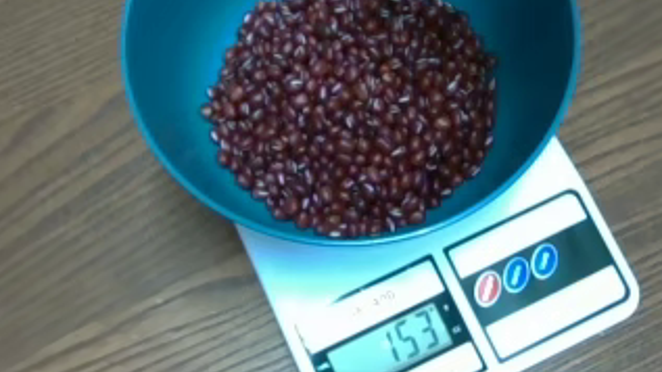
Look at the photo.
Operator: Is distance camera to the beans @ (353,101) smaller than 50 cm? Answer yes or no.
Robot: Yes
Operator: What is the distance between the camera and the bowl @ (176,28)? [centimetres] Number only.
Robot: 28.6
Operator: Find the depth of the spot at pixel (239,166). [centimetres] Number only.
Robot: 29.3
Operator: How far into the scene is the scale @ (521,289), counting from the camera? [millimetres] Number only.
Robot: 298
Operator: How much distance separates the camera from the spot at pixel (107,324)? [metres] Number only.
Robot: 0.320
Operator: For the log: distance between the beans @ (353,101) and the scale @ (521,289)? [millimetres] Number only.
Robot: 111
